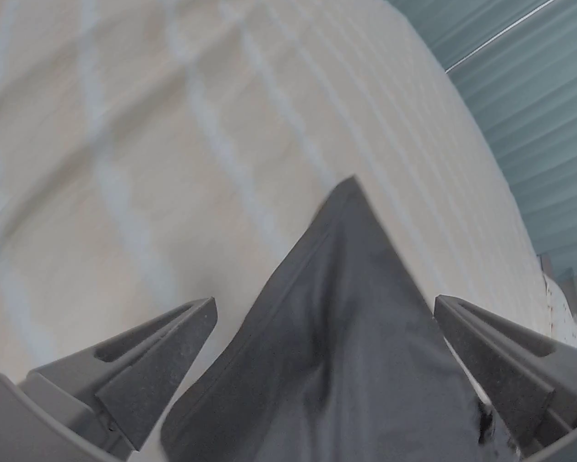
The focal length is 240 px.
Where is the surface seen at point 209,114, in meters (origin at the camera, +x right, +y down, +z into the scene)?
(-0.059, -0.082, 0.157)

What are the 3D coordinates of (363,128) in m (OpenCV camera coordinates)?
(0.087, -0.120, 0.253)

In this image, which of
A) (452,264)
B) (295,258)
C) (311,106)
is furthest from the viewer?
(452,264)

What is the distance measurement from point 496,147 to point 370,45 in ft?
3.90

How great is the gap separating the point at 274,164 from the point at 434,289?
0.23m

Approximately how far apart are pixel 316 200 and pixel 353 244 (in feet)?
0.16

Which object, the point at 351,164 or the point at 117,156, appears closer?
the point at 117,156

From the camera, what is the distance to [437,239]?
279 millimetres

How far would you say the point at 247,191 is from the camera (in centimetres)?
16.1

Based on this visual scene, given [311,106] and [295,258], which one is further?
[311,106]

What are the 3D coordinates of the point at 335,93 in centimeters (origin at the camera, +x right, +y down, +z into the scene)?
(5.3, -15.9, 24.2)

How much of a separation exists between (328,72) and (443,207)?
0.26m

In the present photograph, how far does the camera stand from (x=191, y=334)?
3.42 inches

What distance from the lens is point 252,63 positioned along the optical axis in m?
0.19

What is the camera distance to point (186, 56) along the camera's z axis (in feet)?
0.50

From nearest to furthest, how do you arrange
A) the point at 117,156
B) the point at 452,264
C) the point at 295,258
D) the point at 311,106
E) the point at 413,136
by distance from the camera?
the point at 117,156, the point at 295,258, the point at 311,106, the point at 452,264, the point at 413,136

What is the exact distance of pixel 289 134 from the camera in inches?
7.56

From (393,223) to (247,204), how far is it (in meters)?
0.16

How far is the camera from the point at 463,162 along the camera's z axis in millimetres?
445

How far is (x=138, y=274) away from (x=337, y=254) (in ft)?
0.44

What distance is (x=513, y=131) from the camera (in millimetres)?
858

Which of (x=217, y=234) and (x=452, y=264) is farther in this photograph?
(x=452, y=264)

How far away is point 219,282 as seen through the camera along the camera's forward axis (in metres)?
0.14
